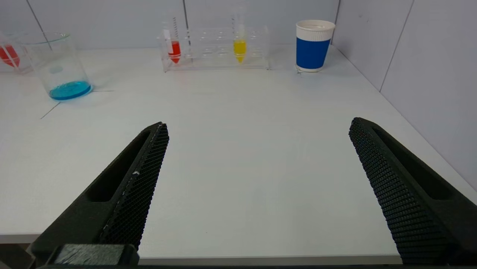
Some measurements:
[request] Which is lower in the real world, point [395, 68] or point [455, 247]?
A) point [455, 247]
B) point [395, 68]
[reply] B)
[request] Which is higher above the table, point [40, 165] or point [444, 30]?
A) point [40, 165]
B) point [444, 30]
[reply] B)
